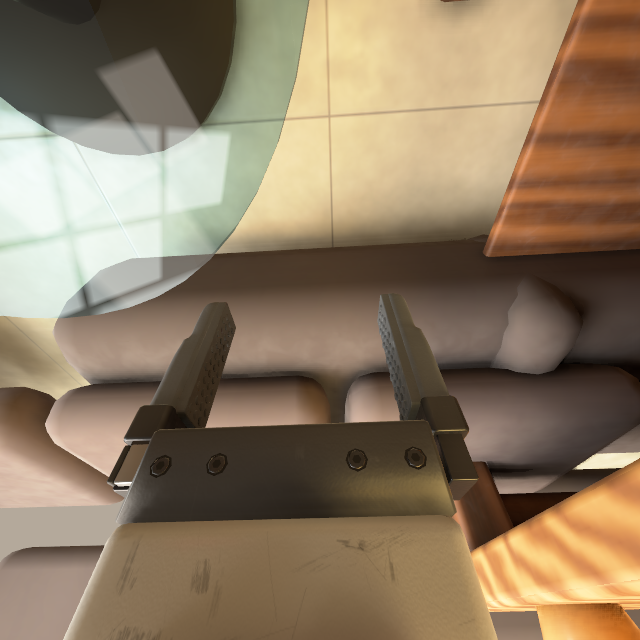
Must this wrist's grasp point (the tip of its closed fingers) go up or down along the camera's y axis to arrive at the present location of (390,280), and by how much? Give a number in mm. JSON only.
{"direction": "up", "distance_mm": 73}

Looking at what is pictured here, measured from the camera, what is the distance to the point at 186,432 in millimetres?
69

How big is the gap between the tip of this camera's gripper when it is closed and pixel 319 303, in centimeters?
39.0

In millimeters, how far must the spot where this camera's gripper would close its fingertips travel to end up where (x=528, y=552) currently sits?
353

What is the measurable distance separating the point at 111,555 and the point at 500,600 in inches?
19.00

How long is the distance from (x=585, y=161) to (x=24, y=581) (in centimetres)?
177.7

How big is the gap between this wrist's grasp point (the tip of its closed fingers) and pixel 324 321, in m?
0.39

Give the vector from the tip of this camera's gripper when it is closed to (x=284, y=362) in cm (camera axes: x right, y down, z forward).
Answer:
(-6.4, 8.9, 42.1)

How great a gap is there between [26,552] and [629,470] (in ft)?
5.12

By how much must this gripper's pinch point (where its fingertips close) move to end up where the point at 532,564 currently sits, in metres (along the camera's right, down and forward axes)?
(0.216, 0.244, 0.142)

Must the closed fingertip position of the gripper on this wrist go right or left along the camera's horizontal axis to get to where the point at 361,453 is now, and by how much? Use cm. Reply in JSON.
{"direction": "right", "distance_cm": 1.7}

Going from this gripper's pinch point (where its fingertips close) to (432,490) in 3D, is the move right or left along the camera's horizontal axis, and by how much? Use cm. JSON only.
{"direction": "right", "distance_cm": 3.0}

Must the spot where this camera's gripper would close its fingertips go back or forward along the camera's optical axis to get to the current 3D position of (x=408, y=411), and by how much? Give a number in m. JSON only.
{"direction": "back", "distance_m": 0.044}

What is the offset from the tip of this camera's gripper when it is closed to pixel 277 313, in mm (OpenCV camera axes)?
(-73, -8, 389)

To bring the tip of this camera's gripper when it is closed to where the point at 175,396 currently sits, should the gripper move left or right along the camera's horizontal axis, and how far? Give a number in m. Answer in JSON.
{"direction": "left", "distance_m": 0.039}

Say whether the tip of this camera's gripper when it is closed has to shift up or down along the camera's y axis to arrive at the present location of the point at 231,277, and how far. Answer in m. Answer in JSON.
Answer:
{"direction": "up", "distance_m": 0.085}

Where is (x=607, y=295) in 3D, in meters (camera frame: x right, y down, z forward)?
(0.521, -0.044, 0.501)

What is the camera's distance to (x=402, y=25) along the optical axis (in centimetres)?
54.4

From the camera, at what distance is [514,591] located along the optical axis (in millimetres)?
303

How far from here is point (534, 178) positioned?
1.573 ft
